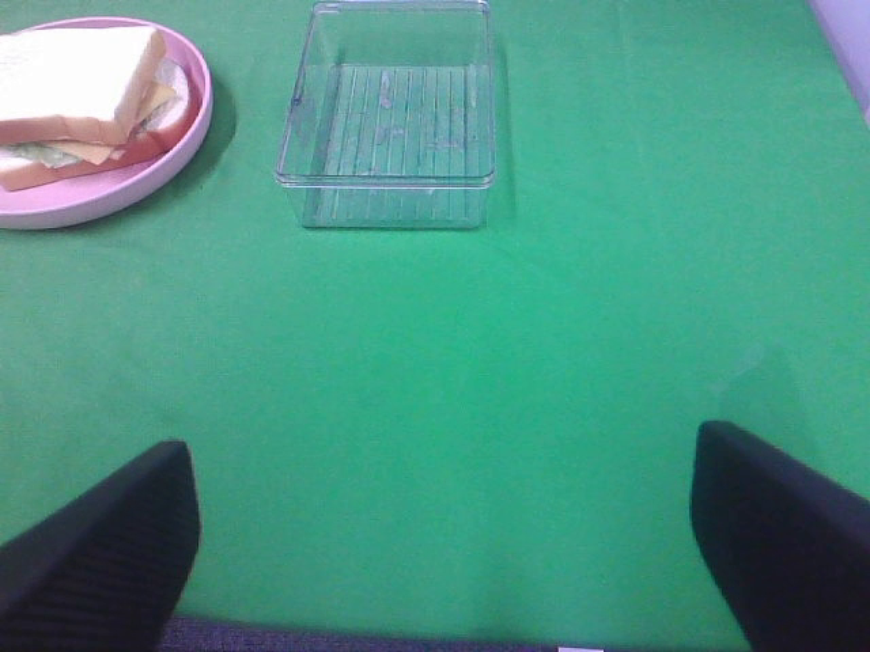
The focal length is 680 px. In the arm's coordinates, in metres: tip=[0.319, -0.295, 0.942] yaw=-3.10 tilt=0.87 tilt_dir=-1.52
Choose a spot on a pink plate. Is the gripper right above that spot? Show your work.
Pink plate: pixel (76, 200)
Going straight down, the gripper lands at: (432, 600)
Error right in the picture ≈ -0.218 m
Error up in the picture ≈ 0.230 m
Picture right, in the arm's axes = (cos(yaw), sin(yaw)) = (cos(-3.10), sin(-3.10)) = (-0.999, -0.042)
Picture up, in the arm's axes = (-sin(yaw), cos(yaw)) = (0.042, -0.999)
Move = error right × picture right + error up × picture up = -0.218 × (-0.999, -0.042) + 0.230 × (0.042, -0.999) = (0.227, -0.221) m
New position = tip + move = (0.319, -0.295) + (0.227, -0.221) = (0.546, -0.516) m
Distance to move = √(0.227² + (-0.221)²) = 0.317 m
Lined up (within 0.02 m)? 0.317 ≥ 0.02, so no
